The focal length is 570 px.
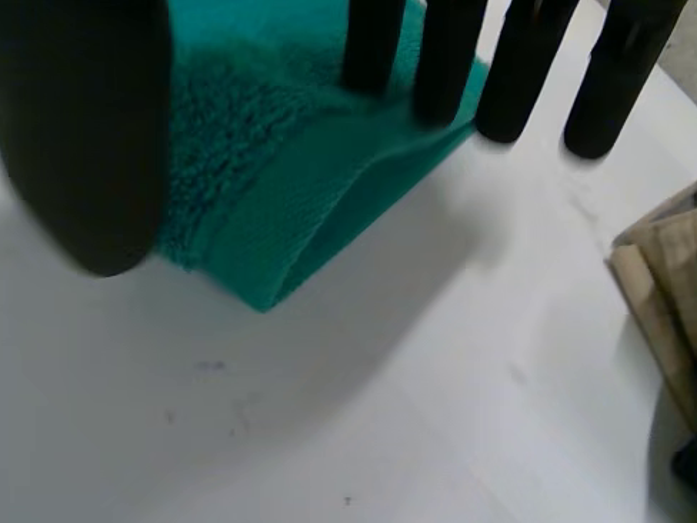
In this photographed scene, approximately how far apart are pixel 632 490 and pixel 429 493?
0.081m

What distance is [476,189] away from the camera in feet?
0.707

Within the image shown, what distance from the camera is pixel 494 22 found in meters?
0.328

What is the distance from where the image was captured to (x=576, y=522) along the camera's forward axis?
0.152 meters

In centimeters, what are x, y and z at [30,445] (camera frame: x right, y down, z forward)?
(-5.3, 3.0, 9.6)

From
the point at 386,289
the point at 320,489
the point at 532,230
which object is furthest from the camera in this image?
the point at 532,230

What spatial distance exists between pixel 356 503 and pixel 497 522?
1.61 inches

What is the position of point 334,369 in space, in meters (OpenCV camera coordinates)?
(-0.003, 0.026, 0.136)

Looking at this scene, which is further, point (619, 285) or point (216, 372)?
point (619, 285)

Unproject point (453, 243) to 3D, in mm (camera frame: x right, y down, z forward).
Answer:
(35, -6, 189)

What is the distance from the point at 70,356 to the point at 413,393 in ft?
0.263

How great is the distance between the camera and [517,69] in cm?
13.1

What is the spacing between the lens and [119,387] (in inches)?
4.24

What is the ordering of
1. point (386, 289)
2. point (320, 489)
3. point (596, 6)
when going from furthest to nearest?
1. point (596, 6)
2. point (386, 289)
3. point (320, 489)

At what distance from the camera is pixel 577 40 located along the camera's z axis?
1.351ft

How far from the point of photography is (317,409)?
128mm

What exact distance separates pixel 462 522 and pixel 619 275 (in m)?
0.144

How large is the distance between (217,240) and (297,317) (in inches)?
1.18

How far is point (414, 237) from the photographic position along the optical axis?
179mm

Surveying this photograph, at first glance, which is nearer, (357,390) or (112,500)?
(112,500)

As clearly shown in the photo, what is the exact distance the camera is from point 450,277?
0.585 feet

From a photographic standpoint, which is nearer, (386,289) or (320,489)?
(320,489)

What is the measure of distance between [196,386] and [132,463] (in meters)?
0.019
